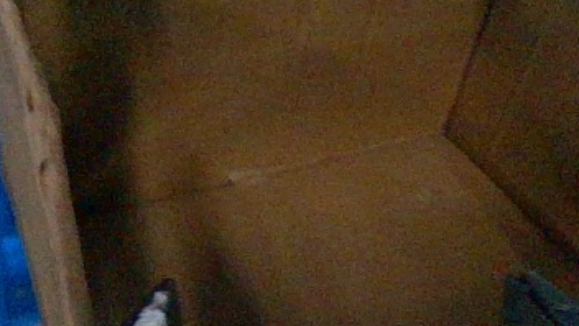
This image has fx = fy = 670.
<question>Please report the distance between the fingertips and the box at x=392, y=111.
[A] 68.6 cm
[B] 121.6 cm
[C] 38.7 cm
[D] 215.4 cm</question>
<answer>C</answer>
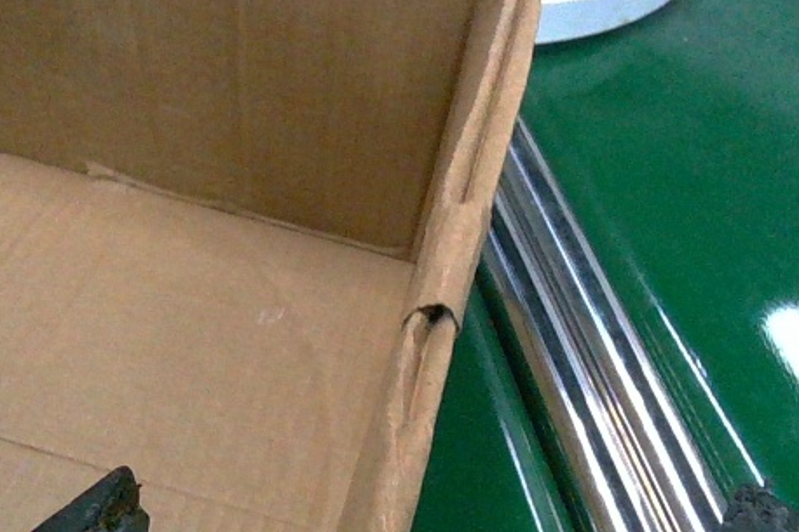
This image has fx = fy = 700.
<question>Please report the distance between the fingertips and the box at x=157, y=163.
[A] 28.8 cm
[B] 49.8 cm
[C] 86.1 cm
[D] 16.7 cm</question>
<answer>A</answer>
